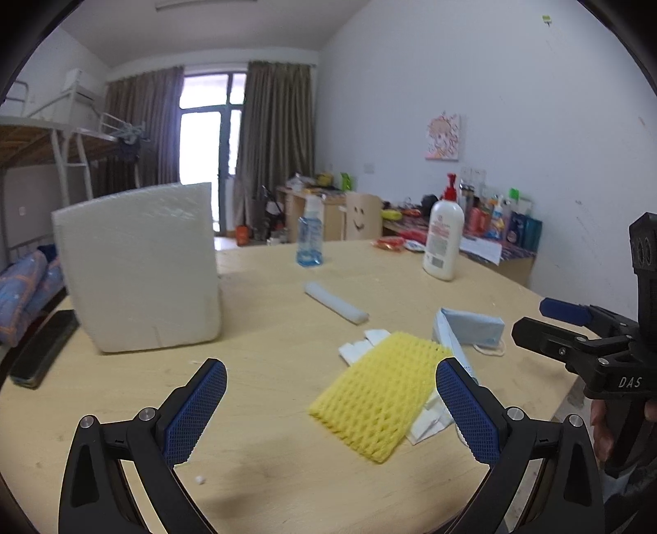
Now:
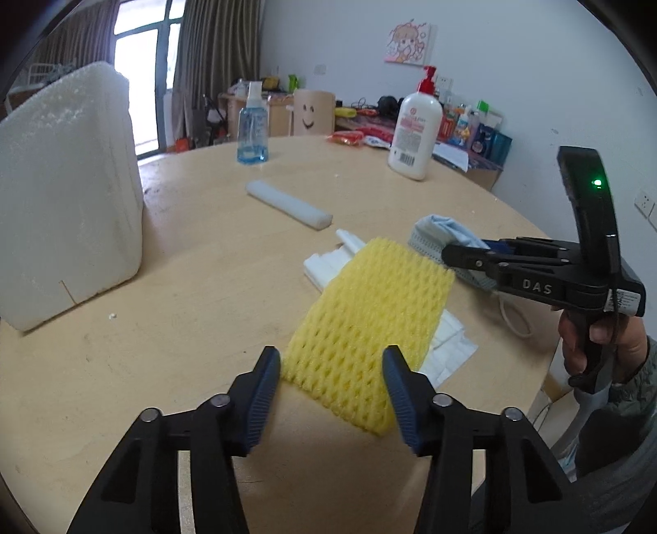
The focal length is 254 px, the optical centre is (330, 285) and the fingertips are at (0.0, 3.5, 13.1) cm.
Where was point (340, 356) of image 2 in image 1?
[356, 405]
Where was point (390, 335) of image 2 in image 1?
[394, 394]
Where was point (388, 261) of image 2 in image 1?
[399, 347]
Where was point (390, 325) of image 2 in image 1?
[395, 388]
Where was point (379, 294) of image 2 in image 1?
[391, 367]
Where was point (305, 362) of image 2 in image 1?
[332, 407]
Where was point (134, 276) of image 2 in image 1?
[213, 339]
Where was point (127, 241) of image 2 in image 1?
[213, 313]
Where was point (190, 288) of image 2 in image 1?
[258, 355]
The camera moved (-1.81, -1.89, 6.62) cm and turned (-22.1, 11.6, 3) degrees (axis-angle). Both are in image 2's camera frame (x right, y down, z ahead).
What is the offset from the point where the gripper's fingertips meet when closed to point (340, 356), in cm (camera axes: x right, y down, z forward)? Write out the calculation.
Match in image 1: (356, 405)
Lens distortion: too large to triangulate
Depth by eye ≈ 12.4 cm
Right of the camera = (x - centre x) × depth / focal length = (340 - 330) × 12.4 / 254 = 0.5 cm
Down from the camera = (y - centre y) × depth / focal length = (356 - 285) × 12.4 / 254 = 3.5 cm
Offset = (right, down, depth) - fingertips = (0.5, 3.5, 12.4) - (0.0, 3.5, 13.1) = (0.5, 0.0, -0.7) cm
Between the fingers? yes
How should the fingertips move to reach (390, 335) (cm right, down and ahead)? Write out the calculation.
Match in image 1: (394, 394)
Lens distortion: too large to triangulate
Depth by eye ≈ 12.9 cm
Right of the camera ≈ 3.2 cm
Down from the camera ≈ 2.6 cm
Offset = (right, down, depth) - fingertips = (3.2, 2.6, 12.9) - (0.0, 3.5, 13.1) = (3.2, -0.9, -0.2) cm
Between the fingers? maybe
